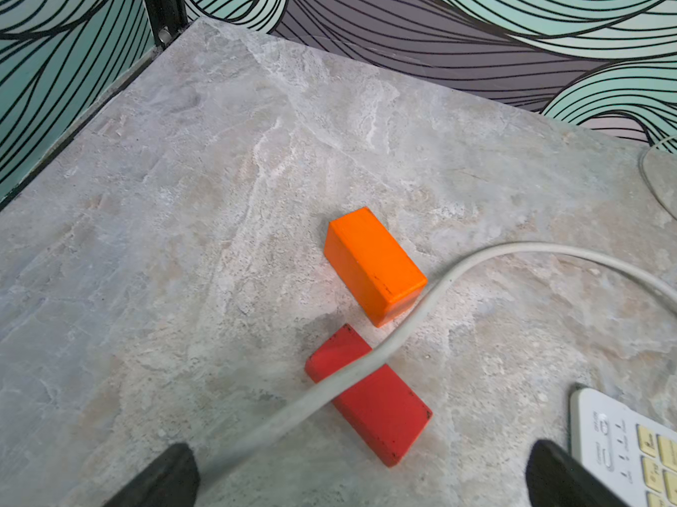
- Report the distance the red block at 370,395 lies ahead of the fingertips along the gripper's heading. Roughly is fine. Answer in a sentence.
- That'd be 57 millimetres.
- Could you work out how far sideways the hand must move to line up with the red block at 370,395? Roughly is fine. Tell me briefly.
- Probably 5 millimetres to the right.
